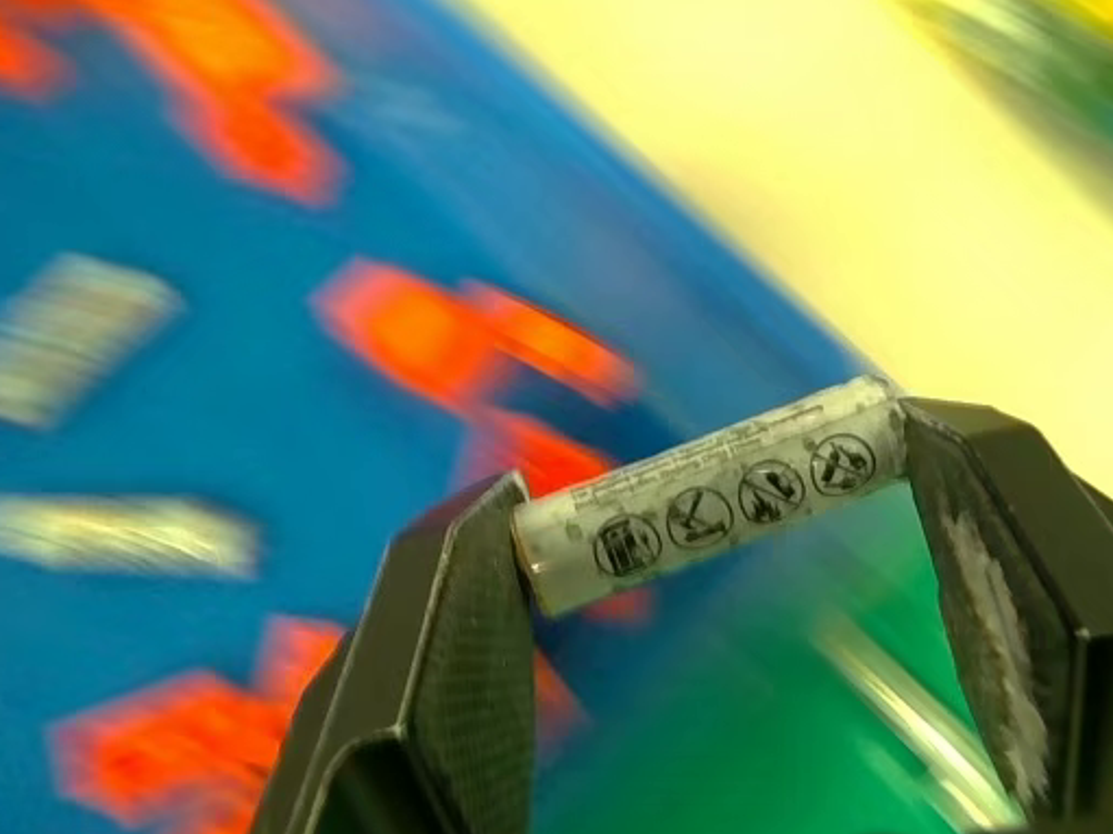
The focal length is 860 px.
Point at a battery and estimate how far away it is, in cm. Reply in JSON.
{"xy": [669, 510], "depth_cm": 10.0}
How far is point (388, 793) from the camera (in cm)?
6.3
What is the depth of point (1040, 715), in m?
0.07
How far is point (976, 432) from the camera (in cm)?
8.0
